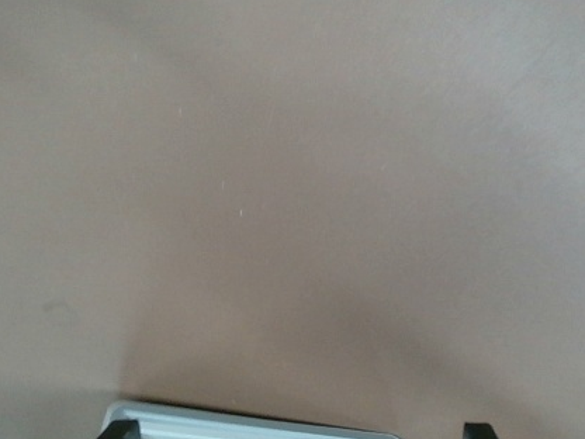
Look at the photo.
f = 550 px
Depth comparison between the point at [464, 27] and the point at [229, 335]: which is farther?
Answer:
Given the point at [464, 27] and the point at [229, 335], the farther one from the lens is the point at [229, 335].
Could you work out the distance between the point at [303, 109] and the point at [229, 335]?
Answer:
The actual distance between the point at [303, 109] and the point at [229, 335] is close to 20.8 cm.
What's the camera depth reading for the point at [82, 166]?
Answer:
The estimated depth of the point at [82, 166] from the camera is 39.2 cm.
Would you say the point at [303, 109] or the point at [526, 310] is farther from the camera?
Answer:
When the point at [303, 109] and the point at [526, 310] are compared by camera distance, the farther is the point at [526, 310].
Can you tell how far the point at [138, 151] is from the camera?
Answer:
The depth of the point at [138, 151] is 38.8 cm.
